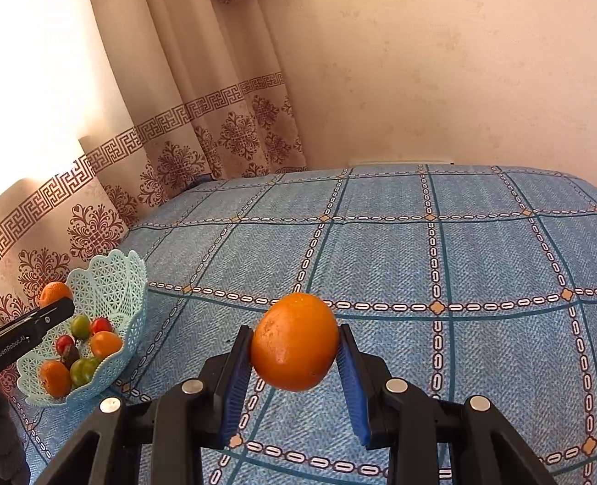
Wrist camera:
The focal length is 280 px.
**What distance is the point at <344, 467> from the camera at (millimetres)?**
130 millimetres

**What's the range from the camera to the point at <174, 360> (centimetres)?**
22.3 centimetres

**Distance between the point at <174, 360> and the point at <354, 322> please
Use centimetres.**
16.3 centimetres

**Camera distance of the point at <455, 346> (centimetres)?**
17.4 centimetres

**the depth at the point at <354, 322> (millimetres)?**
220 millimetres

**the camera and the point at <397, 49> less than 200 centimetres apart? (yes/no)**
yes

